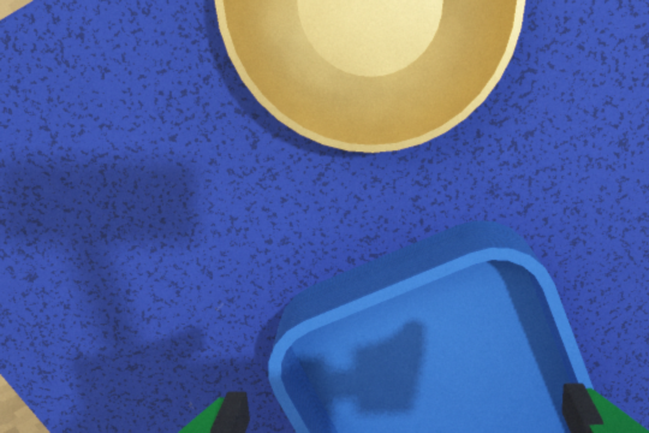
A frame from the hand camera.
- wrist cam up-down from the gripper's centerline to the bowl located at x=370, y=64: 9.1cm up
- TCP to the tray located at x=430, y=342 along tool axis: 11.8cm
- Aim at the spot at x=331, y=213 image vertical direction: up
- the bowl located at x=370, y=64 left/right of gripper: left
